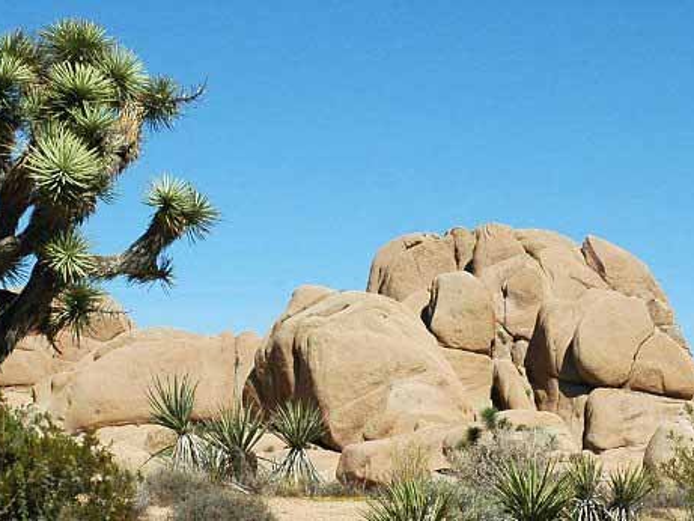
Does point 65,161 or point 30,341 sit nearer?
point 65,161

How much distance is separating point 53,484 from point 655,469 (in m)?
9.55

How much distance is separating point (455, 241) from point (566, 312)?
8.73m

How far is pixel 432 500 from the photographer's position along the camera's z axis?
1492 centimetres

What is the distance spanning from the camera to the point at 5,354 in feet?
43.7

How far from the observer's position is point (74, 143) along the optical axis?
42.3 ft

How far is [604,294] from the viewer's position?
3210 centimetres

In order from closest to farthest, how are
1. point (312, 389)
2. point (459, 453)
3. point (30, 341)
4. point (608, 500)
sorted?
point (608, 500) < point (459, 453) < point (312, 389) < point (30, 341)

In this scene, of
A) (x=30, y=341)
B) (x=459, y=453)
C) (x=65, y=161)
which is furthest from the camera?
(x=30, y=341)

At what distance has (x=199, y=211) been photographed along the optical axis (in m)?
13.6

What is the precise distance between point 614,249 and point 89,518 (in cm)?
2828

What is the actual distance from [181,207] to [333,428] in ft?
46.6

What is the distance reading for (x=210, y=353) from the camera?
33205mm

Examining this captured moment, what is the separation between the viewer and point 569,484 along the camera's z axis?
51.0 feet

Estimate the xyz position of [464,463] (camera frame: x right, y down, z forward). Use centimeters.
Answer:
(192, 331, 1993)

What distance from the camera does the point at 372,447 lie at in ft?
72.0

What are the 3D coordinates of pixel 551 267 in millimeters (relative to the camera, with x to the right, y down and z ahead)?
(6385, 213, 37890)

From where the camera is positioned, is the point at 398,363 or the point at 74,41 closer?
the point at 74,41

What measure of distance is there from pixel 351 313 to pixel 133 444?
6029 mm

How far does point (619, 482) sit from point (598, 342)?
49.8ft

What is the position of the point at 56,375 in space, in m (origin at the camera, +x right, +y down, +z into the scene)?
(-7.87, 3.13, 33.88)

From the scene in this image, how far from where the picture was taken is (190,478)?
1873 cm
